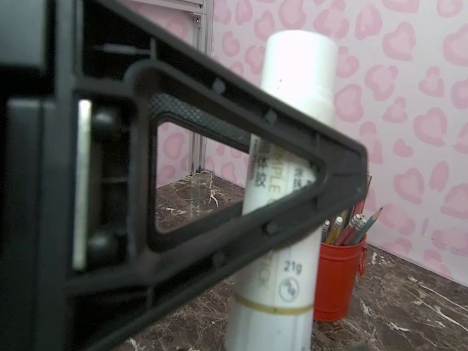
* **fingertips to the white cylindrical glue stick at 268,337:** 0.008 metres
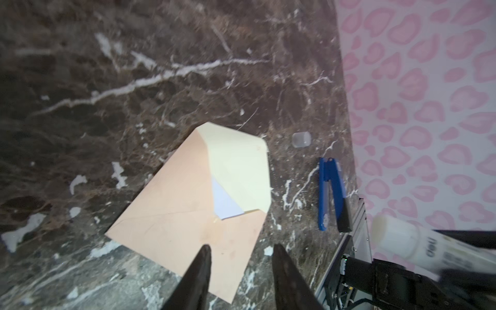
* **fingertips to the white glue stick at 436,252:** 0.125 metres
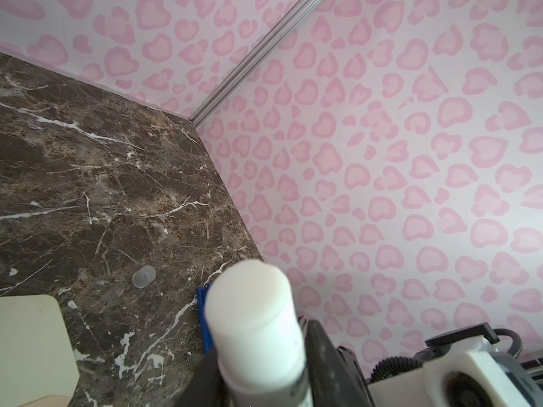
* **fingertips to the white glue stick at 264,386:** 0.032 metres
